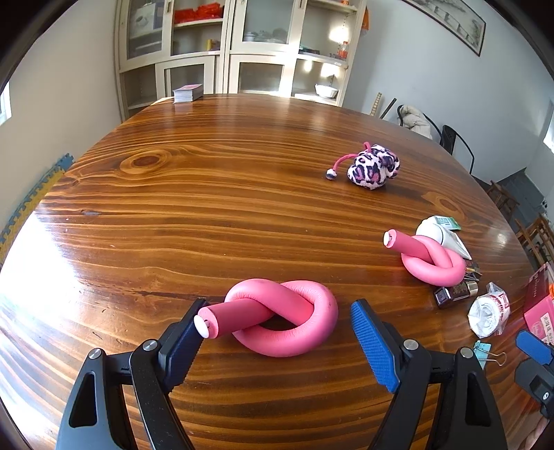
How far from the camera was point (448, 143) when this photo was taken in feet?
4.93

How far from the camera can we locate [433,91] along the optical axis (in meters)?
1.30

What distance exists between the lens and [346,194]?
22.5 centimetres

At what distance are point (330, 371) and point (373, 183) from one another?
0.656 feet

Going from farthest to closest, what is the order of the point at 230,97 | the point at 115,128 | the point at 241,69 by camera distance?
the point at 241,69 > the point at 230,97 > the point at 115,128

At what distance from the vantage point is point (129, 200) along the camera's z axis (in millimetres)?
178

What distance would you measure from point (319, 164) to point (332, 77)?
5.210 feet

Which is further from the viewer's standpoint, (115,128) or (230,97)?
(230,97)

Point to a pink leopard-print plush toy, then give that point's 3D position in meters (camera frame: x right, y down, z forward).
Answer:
(374,168), at (0.106, -0.085, 0.213)

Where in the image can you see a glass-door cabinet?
[239,48]

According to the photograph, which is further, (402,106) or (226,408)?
(402,106)

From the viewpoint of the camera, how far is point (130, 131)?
0.978ft

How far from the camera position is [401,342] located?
0.07m

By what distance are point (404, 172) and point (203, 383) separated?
38.3 cm

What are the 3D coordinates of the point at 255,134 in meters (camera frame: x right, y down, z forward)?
(-0.038, -0.171, 0.300)

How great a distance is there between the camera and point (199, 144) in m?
0.26

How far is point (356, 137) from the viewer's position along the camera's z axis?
360mm

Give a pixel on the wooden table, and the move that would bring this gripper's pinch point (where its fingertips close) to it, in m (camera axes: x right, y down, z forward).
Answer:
[208,215], offset (-0.062, -0.060, 0.047)

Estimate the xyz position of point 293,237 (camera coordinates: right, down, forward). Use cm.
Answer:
(1.0, -0.5, 17.3)

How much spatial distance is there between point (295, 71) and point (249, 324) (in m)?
1.71
